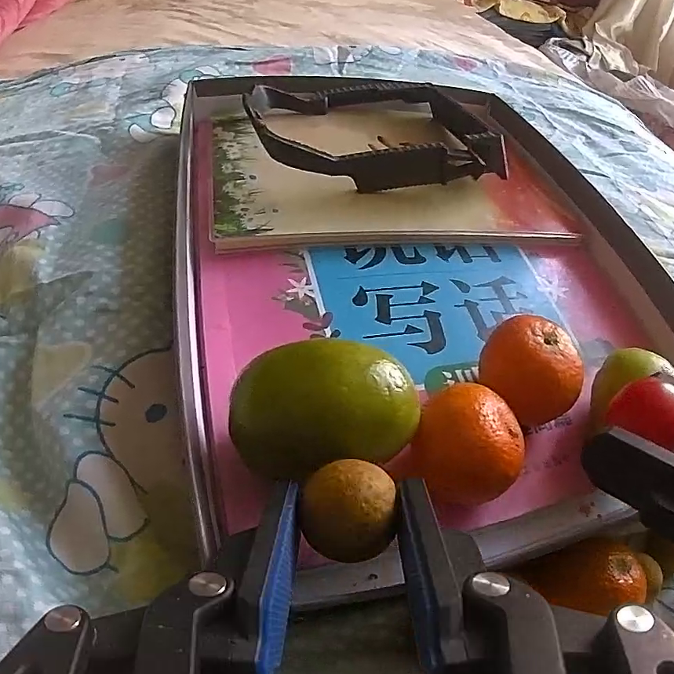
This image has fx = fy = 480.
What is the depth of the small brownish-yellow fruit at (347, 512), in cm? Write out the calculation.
Real span: about 2.5 cm
Endpoints: (347, 459), (347, 563)
Apparent span = 563 - 459 = 104 px
Distance = focal length * real span / apparent span = 480 * 2.5 / 104 = 11.5 cm
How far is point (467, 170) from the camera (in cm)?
23.5
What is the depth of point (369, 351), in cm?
13.7
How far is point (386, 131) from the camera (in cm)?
28.5
